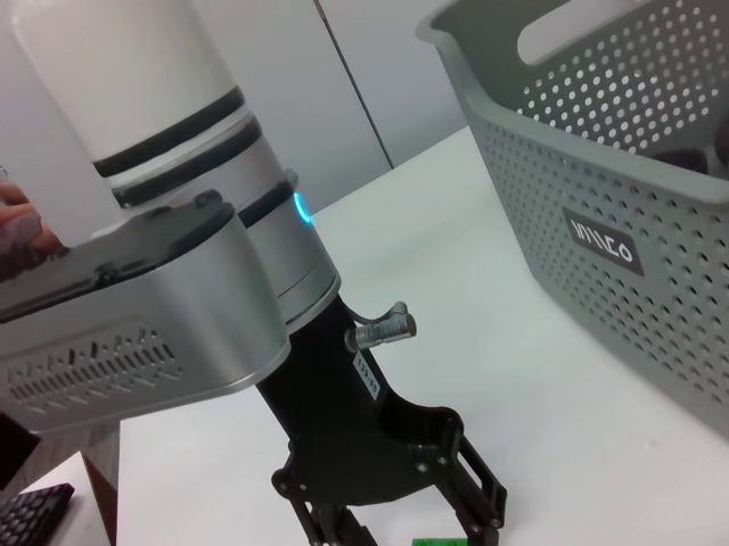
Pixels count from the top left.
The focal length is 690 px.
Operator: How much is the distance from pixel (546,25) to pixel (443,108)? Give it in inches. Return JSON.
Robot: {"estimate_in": 5.9}
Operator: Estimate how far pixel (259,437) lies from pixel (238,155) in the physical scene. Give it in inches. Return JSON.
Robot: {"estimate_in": 11.8}
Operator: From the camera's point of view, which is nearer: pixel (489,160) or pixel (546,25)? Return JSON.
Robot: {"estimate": "pixel (489,160)"}
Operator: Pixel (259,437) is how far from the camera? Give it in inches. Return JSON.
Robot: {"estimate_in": 19.3}
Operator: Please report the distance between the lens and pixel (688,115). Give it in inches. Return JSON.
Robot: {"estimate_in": 20.2}
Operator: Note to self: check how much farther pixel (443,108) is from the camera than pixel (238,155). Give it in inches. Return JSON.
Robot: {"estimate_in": 23.0}
